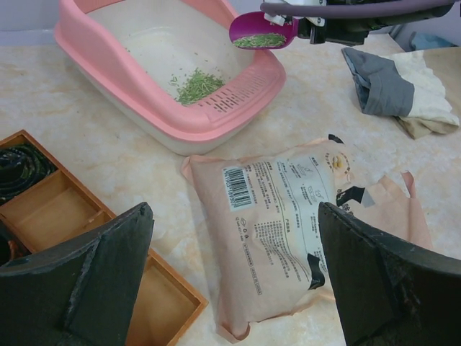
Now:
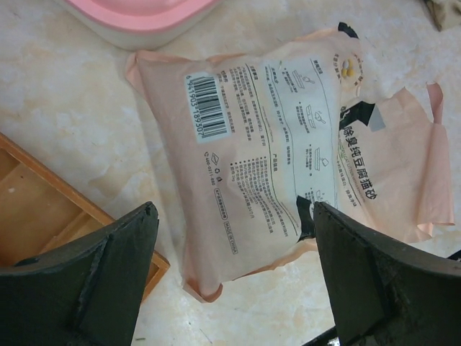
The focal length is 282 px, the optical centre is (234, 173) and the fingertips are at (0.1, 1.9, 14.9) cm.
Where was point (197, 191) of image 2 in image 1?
[230, 245]
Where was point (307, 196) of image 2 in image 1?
[316, 254]
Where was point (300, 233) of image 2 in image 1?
[310, 279]
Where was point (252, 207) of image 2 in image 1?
[272, 256]
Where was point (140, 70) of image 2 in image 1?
[191, 167]
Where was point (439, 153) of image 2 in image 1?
[418, 219]
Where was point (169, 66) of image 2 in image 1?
[212, 163]
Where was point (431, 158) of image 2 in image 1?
[412, 223]
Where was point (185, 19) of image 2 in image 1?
[224, 134]
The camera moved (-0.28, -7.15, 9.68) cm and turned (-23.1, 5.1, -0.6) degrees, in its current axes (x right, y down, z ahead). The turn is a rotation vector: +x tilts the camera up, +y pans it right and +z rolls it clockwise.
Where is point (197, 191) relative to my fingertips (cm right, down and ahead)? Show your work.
Match in image 1: (230, 245)
Lens distortion: small
Without the rotation = (230, 245) rotated by (23.1, -5.1, 0.6) degrees = (205, 129)
Shift in y = 129 - 191 = -62 px
Pixels from centre = 129 - 173 = -44 px
Depth = (focal length · move down - pixels from centre · move ahead) / shift = (282 · (-7.15) - (-44) · 9.68) / (-62) = (-2016.3 - (-425.92)) / (-62) = -1590.38 / (-62) = 25.7 cm
Right of the camera = (x - centre x) · depth / focal length = (197 - 234) · 25.7 / 282 = -3.4 cm
Down from the camera = (y - centre y) · depth / focal length = (191 - 173) · 25.7 / 282 = 1.6 cm
From the fingertips = (right, down, depth) - fingertips = (-3.4, 1.6, 25.7) - (0.1, 1.9, 14.9) = (-3.5, -0.3, 10.8) cm
Between the fingers? no
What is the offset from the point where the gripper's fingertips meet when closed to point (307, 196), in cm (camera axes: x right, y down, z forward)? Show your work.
Match in image 1: (316, 254)
Lens distortion: small
Without the rotation = (316, 254) rotated by (23.1, -5.1, 0.6) degrees = (287, 138)
Shift in y = 138 - 196 = -58 px
Pixels from centre = 138 - 173 = -35 px
Depth = (focal length · move down - pixels from centre · move ahead) / shift = (282 · (-7.15) - (-35) · 9.68) / (-58) = (-2016.3 - (-338.8)) / (-58) = -1677.5 / (-58) = 28.9 cm
Right of the camera = (x - centre x) · depth / focal length = (307 - 234) · 28.9 / 282 = 7.5 cm
Down from the camera = (y - centre y) · depth / focal length = (196 - 173) · 28.9 / 282 = 2.4 cm
From the fingertips = (right, down, depth) - fingertips = (7.5, 2.4, 28.9) - (0.1, 1.9, 14.9) = (7.4, 0.5, 14.0) cm
Between the fingers? no
